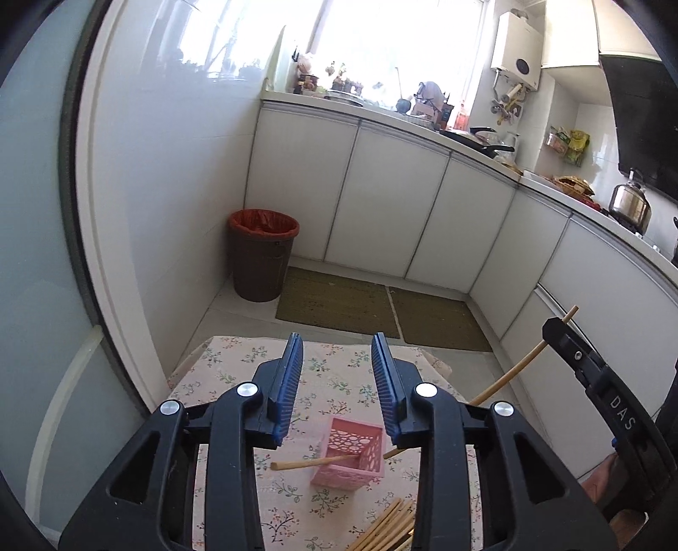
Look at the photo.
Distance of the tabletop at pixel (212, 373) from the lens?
about 39.9 cm
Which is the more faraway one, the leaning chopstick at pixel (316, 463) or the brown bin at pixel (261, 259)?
the brown bin
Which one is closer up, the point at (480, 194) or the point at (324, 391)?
the point at (324, 391)
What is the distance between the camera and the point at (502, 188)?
about 100.7 cm
